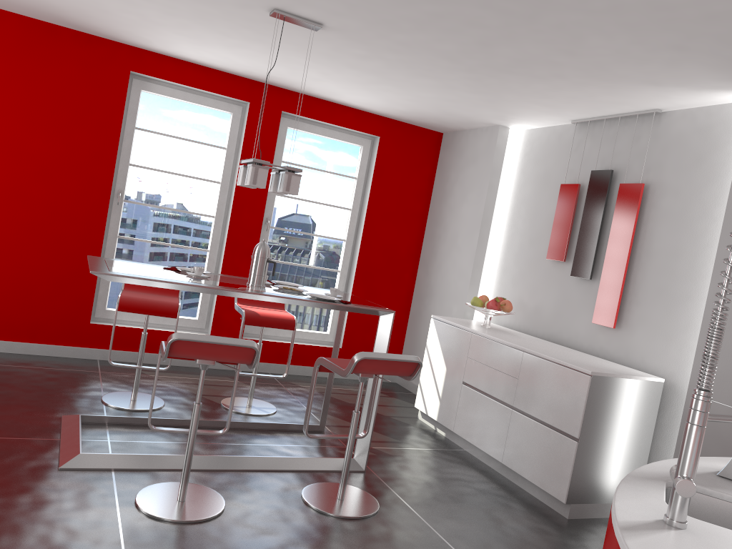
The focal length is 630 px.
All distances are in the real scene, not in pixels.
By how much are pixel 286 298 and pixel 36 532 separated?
62.6 inches

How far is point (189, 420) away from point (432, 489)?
1.60m

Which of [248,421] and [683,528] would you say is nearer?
[683,528]

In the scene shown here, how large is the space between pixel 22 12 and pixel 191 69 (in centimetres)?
128

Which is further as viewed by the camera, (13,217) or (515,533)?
(13,217)

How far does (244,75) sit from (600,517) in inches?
171

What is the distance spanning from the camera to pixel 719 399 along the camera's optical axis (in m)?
3.42

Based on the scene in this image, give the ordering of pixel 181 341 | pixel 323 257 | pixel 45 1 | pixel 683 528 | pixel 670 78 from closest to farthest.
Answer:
pixel 683 528, pixel 181 341, pixel 670 78, pixel 45 1, pixel 323 257

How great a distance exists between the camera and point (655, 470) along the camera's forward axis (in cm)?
184

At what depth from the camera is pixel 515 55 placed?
12.1 ft

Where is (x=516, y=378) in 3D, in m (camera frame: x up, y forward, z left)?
(-0.69, 4.20, -1.00)

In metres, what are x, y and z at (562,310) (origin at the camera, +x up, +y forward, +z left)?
(-0.28, 4.86, -1.51)

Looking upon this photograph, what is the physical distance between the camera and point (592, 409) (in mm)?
3671

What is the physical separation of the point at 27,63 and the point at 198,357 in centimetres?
340

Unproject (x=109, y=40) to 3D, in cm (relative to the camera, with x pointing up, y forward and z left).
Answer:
(187, 507, 205)

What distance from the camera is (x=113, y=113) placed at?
5.15 meters

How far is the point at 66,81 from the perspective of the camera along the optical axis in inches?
196

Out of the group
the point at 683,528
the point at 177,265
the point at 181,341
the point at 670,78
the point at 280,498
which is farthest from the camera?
the point at 177,265

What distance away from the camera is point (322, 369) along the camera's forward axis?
11.2ft

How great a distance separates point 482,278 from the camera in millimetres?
5851

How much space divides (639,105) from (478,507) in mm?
2799

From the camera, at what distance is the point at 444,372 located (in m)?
4.97

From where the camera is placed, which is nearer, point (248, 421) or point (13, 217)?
point (248, 421)
